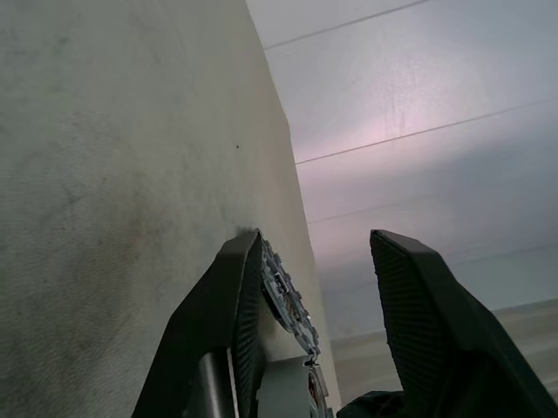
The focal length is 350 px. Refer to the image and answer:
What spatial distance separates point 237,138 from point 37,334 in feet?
0.85

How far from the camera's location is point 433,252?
0.08 m

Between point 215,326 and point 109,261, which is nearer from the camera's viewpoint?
point 215,326

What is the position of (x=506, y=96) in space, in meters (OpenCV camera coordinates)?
(0.573, -0.296, 0.849)

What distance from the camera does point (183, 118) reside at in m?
0.20

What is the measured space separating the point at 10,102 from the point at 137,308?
0.07 metres

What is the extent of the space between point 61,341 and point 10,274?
0.070 feet

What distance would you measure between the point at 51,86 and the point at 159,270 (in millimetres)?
72

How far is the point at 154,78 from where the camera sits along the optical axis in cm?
17.0

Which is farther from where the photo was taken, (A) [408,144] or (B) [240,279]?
(A) [408,144]

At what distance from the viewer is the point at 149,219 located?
13.6cm

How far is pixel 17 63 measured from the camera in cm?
8.9

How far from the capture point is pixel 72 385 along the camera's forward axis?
8.4 cm

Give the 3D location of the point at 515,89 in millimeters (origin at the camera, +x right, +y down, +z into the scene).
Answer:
(588, -310, 838)

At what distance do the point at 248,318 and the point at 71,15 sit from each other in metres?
0.12

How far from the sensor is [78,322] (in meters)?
0.09

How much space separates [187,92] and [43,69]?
0.12 meters

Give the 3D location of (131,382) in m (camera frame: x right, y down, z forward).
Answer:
(-0.045, 0.051, 0.102)

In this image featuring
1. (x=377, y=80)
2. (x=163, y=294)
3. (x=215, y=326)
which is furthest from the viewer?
(x=377, y=80)

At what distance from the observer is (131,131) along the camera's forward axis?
0.14 meters

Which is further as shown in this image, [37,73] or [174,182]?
[174,182]

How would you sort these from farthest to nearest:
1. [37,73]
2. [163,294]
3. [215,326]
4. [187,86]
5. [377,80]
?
[377,80] → [187,86] → [163,294] → [37,73] → [215,326]

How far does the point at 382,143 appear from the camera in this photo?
922 mm
